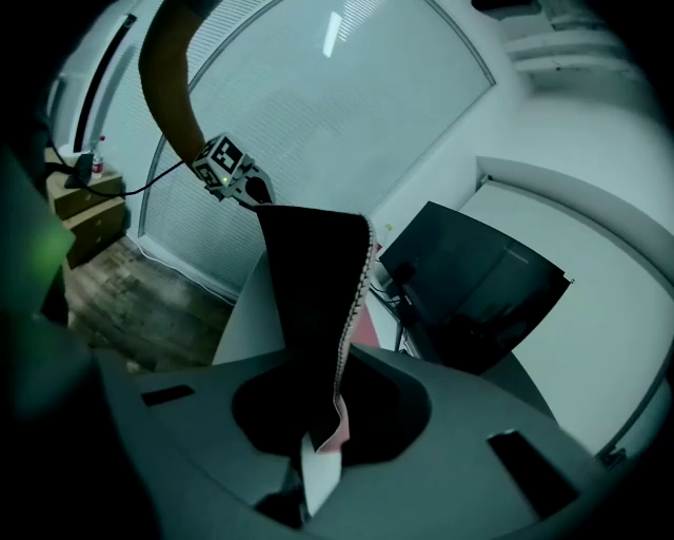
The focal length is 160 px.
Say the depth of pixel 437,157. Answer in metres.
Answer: 0.698 m
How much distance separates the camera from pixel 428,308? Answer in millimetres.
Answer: 457 mm
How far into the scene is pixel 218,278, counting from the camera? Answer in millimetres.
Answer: 935 mm
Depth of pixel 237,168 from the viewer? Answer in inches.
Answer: 9.7 in
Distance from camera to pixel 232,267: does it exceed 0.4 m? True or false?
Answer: True
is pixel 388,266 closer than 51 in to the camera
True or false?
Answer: True
